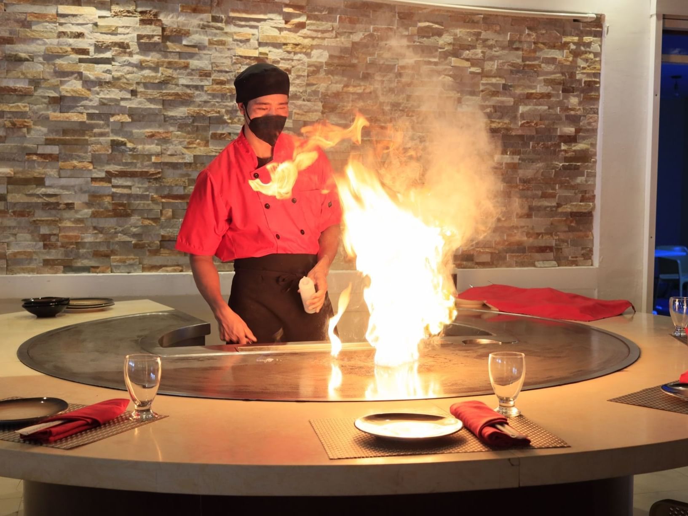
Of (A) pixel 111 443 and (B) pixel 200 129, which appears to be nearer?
(A) pixel 111 443

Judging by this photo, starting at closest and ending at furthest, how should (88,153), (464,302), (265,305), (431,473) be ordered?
(431,473), (265,305), (464,302), (88,153)

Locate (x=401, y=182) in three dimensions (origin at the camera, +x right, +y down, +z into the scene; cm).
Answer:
(35, -47, 451)

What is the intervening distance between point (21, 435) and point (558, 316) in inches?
85.7

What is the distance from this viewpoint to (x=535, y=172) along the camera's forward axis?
4663 millimetres

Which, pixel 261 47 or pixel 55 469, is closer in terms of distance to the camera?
pixel 55 469

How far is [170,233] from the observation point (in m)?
4.14

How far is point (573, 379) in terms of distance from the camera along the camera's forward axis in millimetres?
1822

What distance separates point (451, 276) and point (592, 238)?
1.06 metres

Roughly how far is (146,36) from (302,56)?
88 cm

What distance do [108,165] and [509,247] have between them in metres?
2.47

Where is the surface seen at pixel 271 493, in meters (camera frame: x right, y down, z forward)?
(-0.12, 0.39, 1.20)

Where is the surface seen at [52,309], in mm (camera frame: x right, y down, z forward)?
(-1157, 205, 2886)

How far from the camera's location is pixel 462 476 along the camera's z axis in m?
1.22

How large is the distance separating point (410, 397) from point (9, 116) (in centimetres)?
316

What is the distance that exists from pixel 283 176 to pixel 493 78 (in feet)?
7.20

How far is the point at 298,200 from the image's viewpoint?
2.83m

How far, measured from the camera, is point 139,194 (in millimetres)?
4086

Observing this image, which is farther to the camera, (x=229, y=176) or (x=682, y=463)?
(x=229, y=176)

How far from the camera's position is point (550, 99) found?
4.65 m

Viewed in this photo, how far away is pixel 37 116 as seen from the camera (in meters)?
3.93

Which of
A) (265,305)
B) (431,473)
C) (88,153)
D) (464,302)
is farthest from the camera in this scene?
(88,153)

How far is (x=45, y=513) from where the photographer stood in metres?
1.66
